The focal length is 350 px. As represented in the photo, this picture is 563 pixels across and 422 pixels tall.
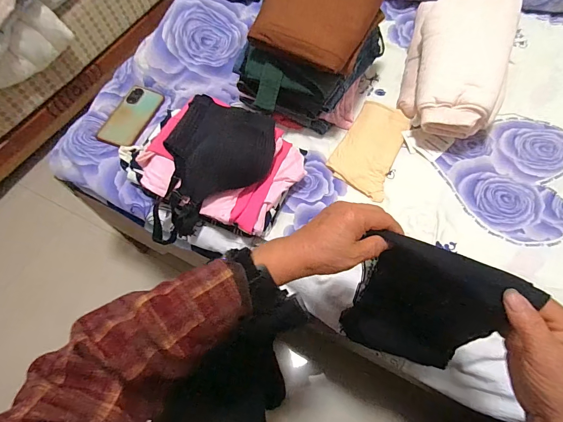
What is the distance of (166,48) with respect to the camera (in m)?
0.798

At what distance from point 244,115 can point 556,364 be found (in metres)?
0.507

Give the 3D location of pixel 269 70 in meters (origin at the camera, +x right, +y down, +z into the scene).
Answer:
(-0.021, -0.247, 0.611)

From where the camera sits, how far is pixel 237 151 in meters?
0.596

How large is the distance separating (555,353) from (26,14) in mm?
1427

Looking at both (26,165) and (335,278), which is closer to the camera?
(335,278)

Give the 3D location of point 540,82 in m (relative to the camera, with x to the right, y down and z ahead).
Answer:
(0.542, -0.271, 0.726)

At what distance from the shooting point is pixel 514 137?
25.95 inches

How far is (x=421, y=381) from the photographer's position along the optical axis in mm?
548

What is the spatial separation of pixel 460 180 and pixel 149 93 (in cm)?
68.3

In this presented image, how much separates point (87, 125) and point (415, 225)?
68.0cm

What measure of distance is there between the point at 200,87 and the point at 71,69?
0.833 m

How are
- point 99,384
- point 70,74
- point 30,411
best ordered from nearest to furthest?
point 30,411
point 99,384
point 70,74

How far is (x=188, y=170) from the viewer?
1.923 feet

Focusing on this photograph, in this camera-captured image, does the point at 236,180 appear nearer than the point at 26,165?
Yes

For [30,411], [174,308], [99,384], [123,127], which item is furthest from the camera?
[123,127]

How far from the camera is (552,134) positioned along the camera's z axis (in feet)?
2.160

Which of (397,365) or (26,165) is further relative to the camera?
(26,165)

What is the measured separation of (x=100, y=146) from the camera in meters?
0.712

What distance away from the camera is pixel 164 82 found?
2.615ft

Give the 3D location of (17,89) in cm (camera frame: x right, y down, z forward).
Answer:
(-87.6, -40.5, 114.9)

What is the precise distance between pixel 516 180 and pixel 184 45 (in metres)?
0.745

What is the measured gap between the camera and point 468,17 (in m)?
0.634
